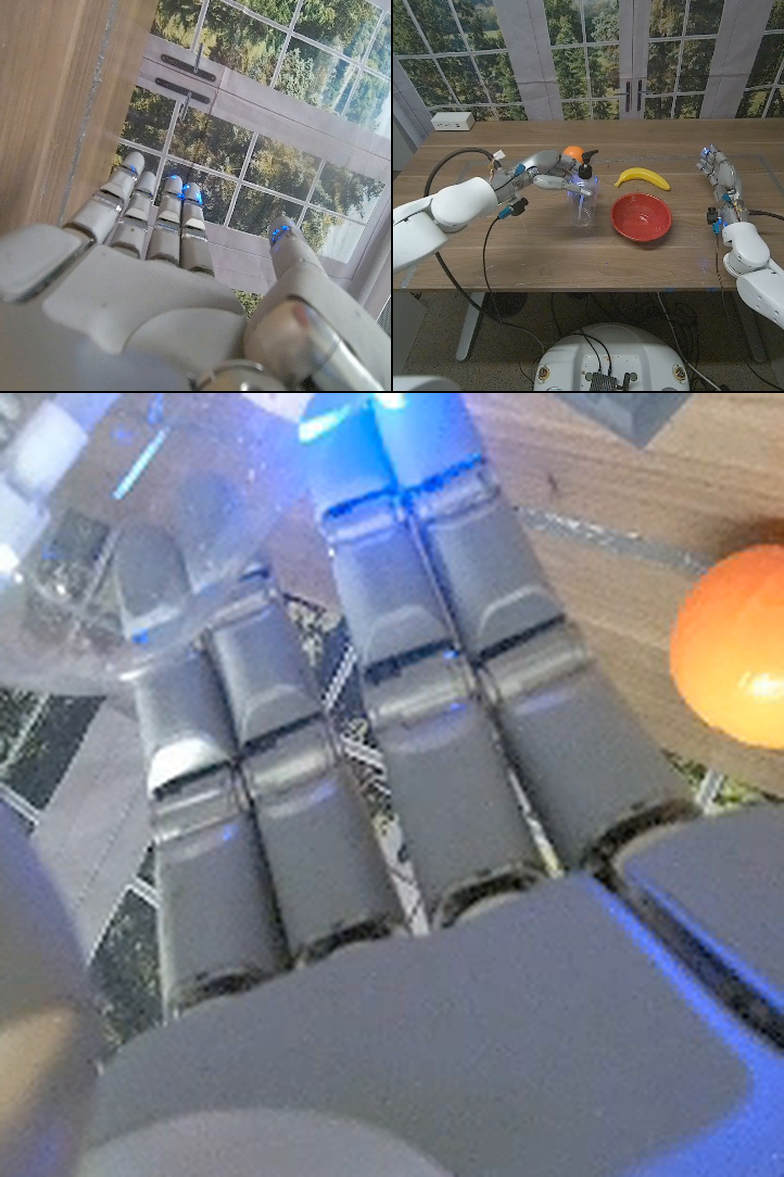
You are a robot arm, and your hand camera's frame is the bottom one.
how far is it the spot at (96, 857) to the spot at (755, 693)
In cm, please. No need to be exact. Leave out the unit. 67
Of the spot at (581, 524) and the orange seen at (782, 644), which lies nearer to the camera? orange seen at (782, 644)
Find the distance between the spot at (350, 731) and the camera. In cm, please. No need to be exact. Leave out the unit. 76
From the viewpoint of this shot, is the spot at (755, 693) under 20 centimetres away? Return a boolean. False
how far away is the spot at (665, 492) from the orange seen at (782, 644)
In cm, please. No need to be exact. Leave out the unit. 8
I want to know how far the spot at (581, 524) is from the spot at (551, 524). In cm, please. No need to be exact. Leave out the unit. 2
camera to the spot at (551, 524) distance pls
In cm, please. No need to be exact. Leave out the unit. 44
